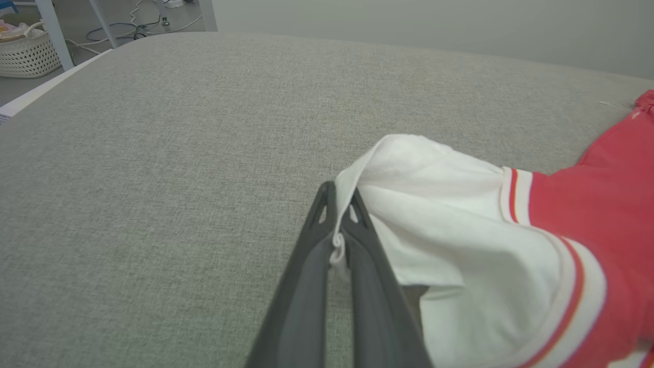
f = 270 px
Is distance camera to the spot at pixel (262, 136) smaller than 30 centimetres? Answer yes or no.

yes

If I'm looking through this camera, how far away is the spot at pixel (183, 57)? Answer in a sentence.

The spot at pixel (183, 57) is at a depth of 29.3 centimetres.

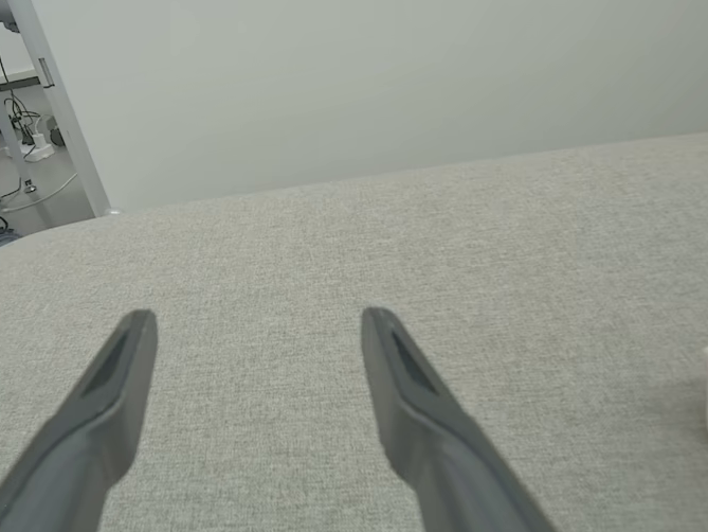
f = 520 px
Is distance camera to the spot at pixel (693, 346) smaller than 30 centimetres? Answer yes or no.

yes

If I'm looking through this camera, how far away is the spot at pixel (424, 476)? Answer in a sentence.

The spot at pixel (424, 476) is at a depth of 8.0 centimetres.

